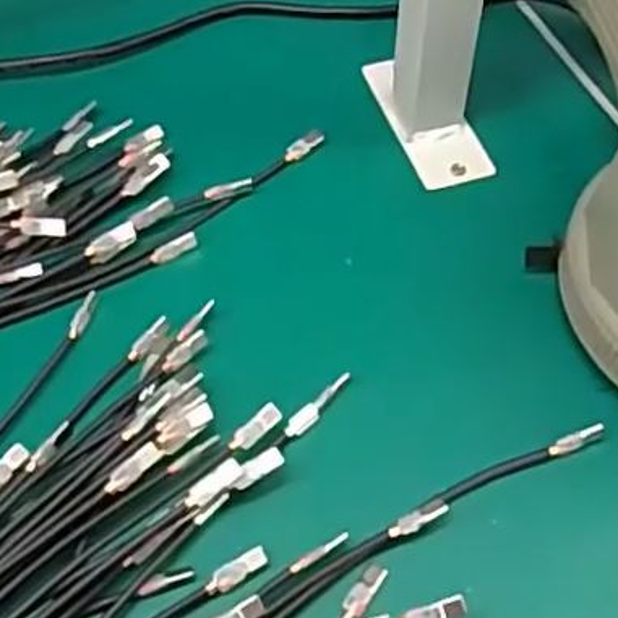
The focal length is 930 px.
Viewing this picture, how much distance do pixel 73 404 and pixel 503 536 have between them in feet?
0.60

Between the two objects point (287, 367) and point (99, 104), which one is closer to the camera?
point (287, 367)

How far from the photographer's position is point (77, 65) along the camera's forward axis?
52.6 centimetres

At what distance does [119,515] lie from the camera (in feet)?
1.19

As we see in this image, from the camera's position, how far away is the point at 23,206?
0.45 m

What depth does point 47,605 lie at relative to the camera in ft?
1.13

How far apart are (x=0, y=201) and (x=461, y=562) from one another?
266 millimetres

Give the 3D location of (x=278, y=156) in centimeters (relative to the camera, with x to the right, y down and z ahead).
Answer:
(-1.6, -7.9, 47.8)

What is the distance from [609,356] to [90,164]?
0.880 feet

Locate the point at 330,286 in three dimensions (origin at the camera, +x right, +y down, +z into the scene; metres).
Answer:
(0.010, -0.011, 0.433)

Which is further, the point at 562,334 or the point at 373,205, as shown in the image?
the point at 373,205

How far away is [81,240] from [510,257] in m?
0.20

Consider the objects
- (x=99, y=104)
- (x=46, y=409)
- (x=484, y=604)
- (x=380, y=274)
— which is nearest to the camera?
(x=484, y=604)

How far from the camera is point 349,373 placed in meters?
0.40

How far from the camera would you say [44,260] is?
439 mm

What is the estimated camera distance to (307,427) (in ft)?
1.28

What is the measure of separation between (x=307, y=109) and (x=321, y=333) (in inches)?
5.83

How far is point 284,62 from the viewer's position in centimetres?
52.6

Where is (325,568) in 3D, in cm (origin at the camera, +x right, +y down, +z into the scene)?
(0.6, 9.7, 35.1)

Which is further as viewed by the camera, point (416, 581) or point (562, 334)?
point (562, 334)

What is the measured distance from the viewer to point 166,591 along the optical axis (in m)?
0.35

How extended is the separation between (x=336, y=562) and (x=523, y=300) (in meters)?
0.15

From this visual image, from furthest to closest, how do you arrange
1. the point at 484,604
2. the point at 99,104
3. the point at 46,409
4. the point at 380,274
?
the point at 99,104, the point at 380,274, the point at 46,409, the point at 484,604
